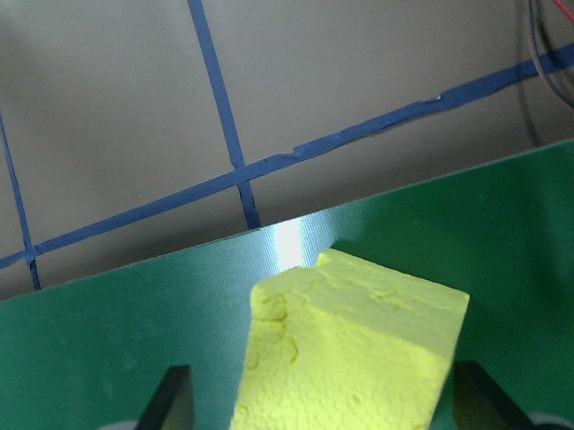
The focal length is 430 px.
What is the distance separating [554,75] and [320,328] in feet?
0.562

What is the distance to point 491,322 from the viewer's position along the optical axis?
15.9 centimetres

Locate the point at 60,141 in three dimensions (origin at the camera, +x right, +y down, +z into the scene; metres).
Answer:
(-0.194, -0.063, 0.369)

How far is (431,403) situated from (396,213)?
0.242 ft

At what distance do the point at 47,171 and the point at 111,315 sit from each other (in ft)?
0.628

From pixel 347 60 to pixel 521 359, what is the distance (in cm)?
17.7

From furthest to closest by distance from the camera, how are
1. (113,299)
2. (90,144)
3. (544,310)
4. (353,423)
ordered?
(90,144)
(113,299)
(544,310)
(353,423)

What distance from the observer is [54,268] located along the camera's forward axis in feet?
1.268

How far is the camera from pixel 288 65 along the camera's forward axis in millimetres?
266

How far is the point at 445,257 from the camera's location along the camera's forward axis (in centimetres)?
16.5

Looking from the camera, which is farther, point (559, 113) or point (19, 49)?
point (19, 49)

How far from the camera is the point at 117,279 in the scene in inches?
9.83

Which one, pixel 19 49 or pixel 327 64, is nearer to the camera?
pixel 327 64

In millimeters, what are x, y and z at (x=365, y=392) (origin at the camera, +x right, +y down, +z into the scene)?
(23, 53, 127)

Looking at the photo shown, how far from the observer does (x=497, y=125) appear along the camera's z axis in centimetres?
21.7

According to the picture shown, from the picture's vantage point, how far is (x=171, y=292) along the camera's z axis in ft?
0.760

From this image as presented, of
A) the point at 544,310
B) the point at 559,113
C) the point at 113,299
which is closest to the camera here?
the point at 544,310

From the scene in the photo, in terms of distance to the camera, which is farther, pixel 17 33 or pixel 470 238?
pixel 17 33

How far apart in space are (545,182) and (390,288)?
6.4 cm

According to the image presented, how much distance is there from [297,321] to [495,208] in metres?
0.083

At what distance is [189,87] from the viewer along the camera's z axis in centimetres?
30.2

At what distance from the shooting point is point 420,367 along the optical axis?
12.2 cm

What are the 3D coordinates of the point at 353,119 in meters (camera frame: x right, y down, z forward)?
(0.038, -0.056, 0.251)
